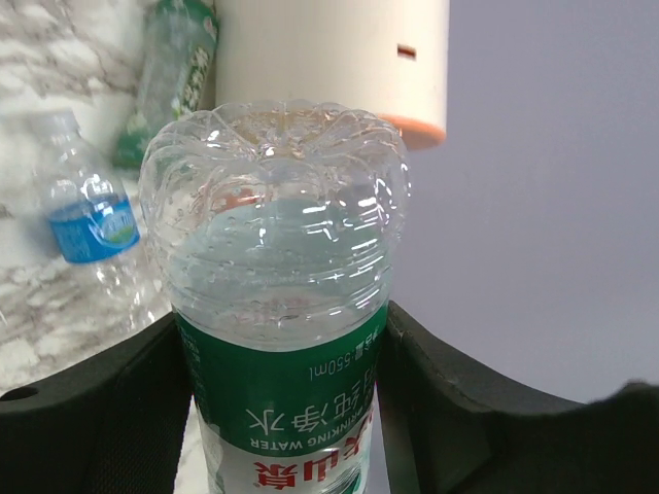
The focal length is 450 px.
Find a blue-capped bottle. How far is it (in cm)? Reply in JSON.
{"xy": [87, 208], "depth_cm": 35.5}
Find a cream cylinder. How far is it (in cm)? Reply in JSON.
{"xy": [353, 54], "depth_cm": 36.6}
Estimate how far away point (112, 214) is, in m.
0.363
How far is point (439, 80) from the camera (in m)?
0.416
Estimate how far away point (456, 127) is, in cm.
73.1
